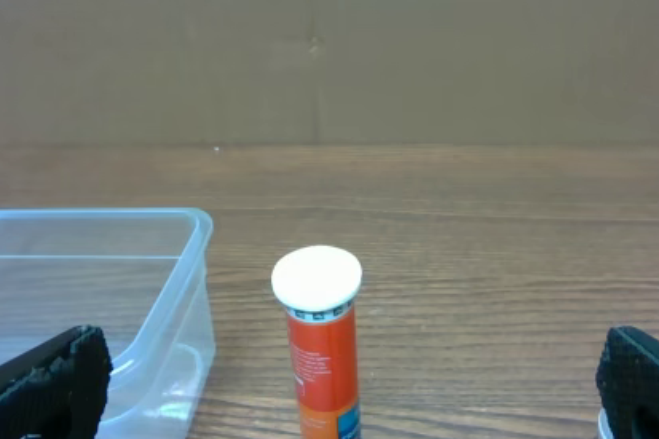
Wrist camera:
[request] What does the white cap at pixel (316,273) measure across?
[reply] Roughly 3.3 cm
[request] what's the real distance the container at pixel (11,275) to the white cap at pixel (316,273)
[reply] Roughly 27.0 cm
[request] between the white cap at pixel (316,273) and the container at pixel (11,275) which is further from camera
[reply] The container
